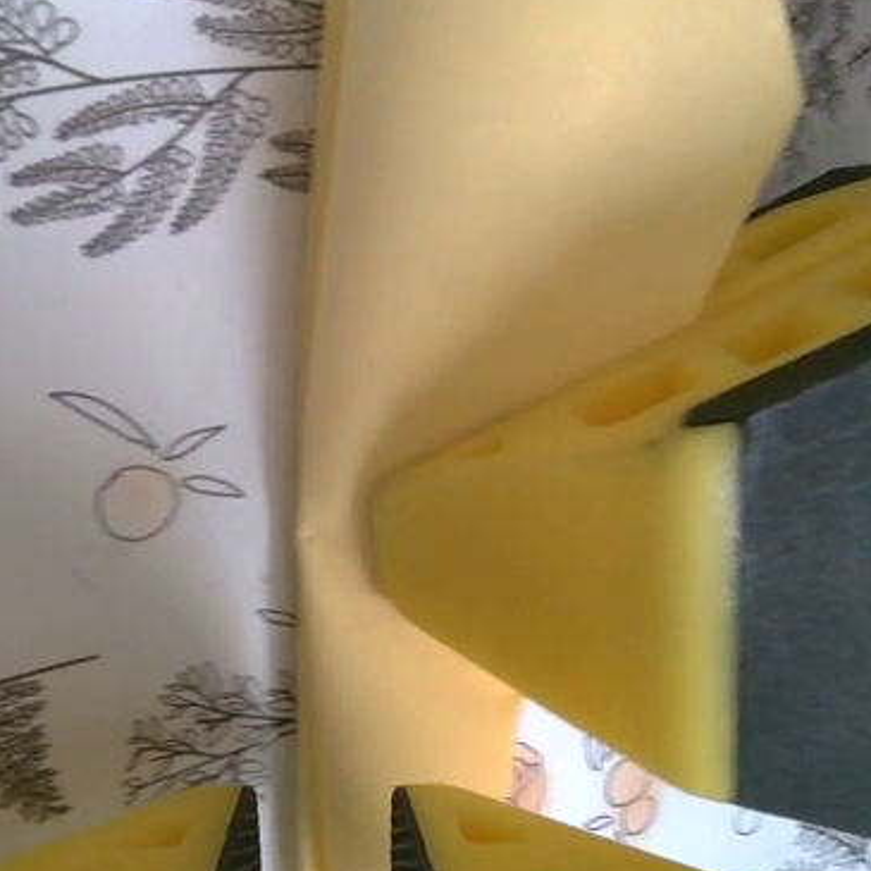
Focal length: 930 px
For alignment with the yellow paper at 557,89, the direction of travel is right.
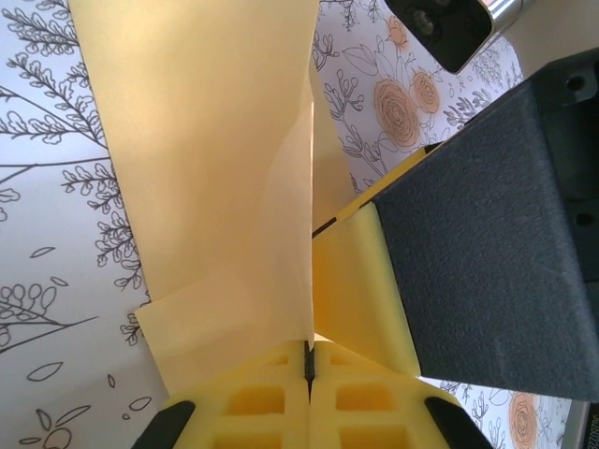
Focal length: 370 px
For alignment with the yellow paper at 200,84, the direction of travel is left.
